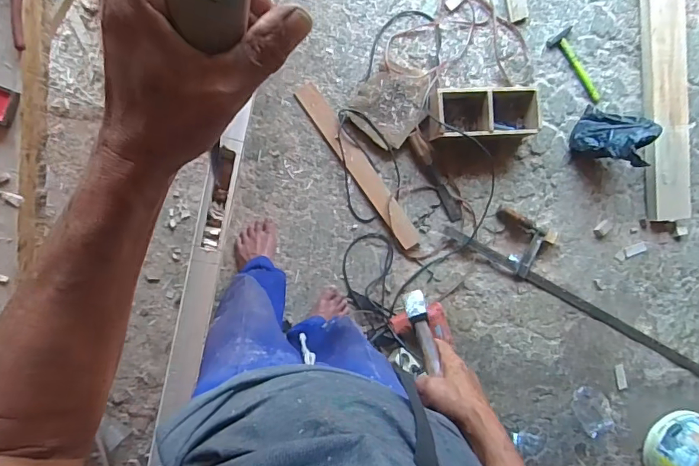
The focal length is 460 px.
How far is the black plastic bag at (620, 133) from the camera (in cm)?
133.0
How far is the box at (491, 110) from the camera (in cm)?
128.3
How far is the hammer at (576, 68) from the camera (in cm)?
137.2
